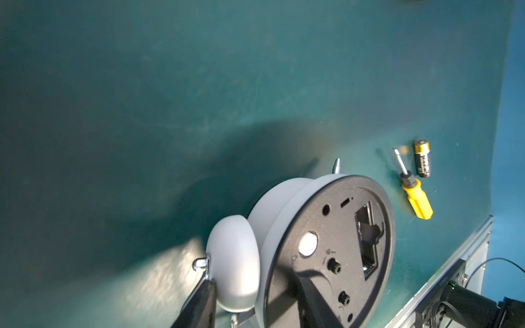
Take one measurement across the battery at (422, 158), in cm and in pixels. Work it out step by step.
Actual size ≈ 5.1 cm
Opposite edges: (420, 140), (425, 177)
Apparent size = √((425 - 420)² + (177 - 140)²) = 37 px
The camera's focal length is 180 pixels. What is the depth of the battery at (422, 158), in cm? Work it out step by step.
Distance = focal length × actual size / apparent size = 180 × 5.1 / 37 = 24.8 cm
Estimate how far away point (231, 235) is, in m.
0.09
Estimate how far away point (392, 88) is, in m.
0.20
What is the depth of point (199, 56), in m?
0.11
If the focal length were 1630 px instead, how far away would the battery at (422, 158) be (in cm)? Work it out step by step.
Distance = focal length × actual size / apparent size = 1630 × 5.1 / 37 = 224.7 cm
